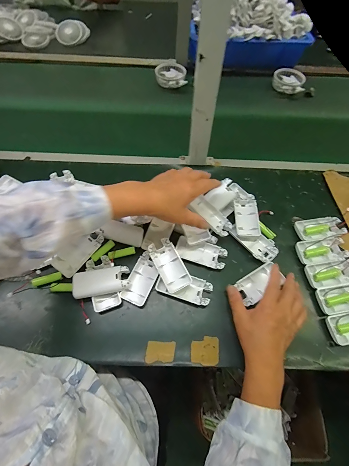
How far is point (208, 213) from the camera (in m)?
0.451
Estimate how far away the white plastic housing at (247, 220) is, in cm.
47.6
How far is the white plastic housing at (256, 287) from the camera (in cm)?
42.3
